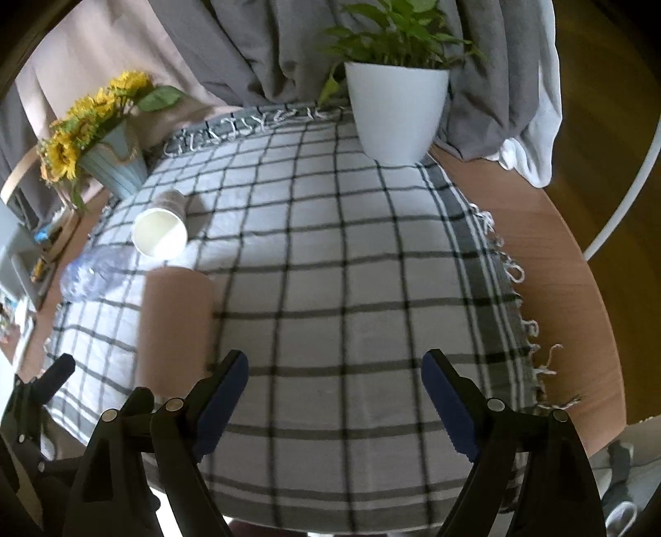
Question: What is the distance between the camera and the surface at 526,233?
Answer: About 25.7 centimeters.

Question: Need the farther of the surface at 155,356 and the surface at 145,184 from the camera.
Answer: It would be the surface at 145,184.

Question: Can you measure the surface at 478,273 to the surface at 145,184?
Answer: They're about 61.8 centimeters apart.

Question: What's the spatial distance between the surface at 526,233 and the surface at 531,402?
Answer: 21.3 centimeters or so.

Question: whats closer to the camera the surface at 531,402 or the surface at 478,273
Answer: The nearer one is the surface at 531,402.

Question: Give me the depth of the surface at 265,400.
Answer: Close to 18.7 centimeters.

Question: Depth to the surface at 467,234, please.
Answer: The camera is 25.1 centimeters from the surface at 467,234.

